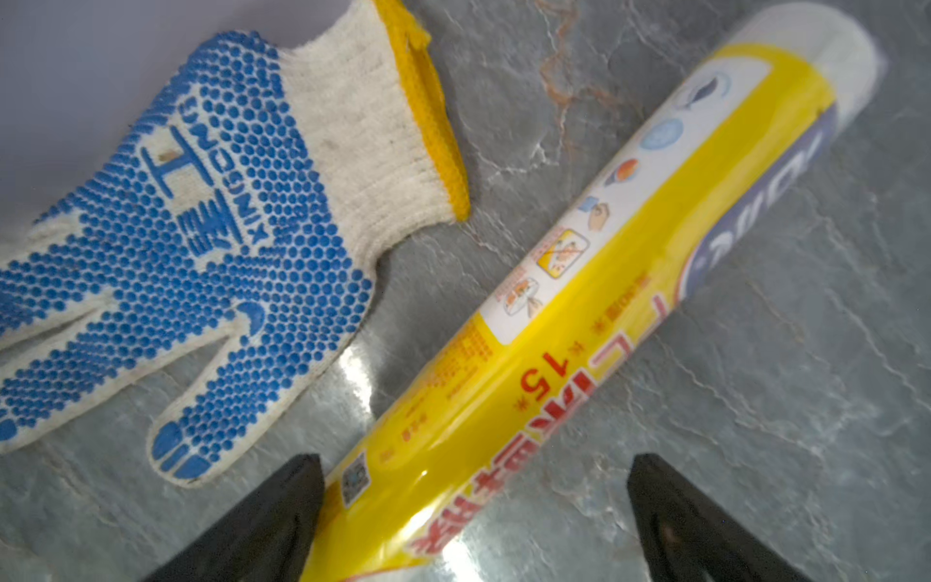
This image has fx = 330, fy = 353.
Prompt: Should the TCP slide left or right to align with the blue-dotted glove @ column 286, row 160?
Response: left

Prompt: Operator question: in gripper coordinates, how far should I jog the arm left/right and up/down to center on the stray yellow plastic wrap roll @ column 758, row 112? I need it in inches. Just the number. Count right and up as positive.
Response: (+2.7, +3.5)

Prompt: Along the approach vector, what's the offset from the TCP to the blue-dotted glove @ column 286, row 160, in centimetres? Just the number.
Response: 5.3

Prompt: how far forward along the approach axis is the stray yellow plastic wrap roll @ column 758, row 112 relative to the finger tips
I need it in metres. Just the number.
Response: 0.025

